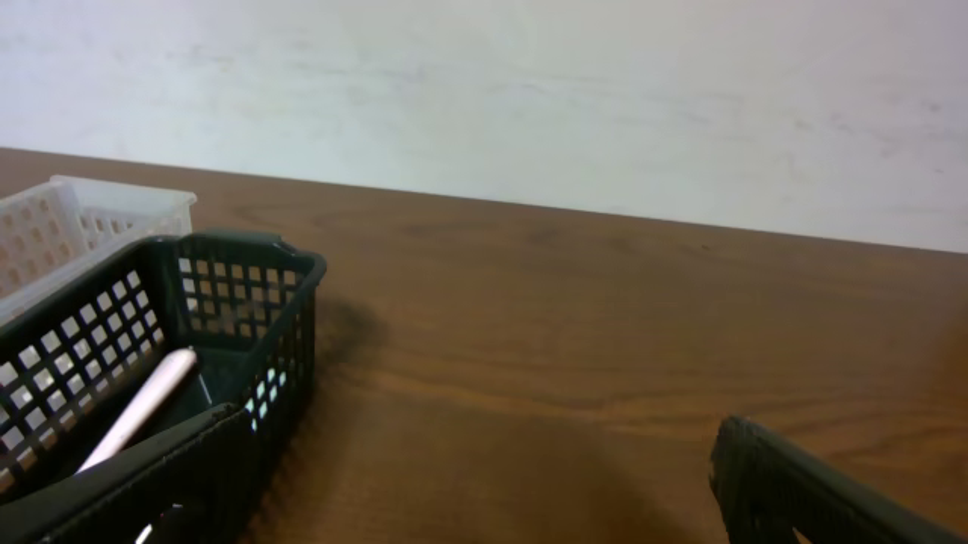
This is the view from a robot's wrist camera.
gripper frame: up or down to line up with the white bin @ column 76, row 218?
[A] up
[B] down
B
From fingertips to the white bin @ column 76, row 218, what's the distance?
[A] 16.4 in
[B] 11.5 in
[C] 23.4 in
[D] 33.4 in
A
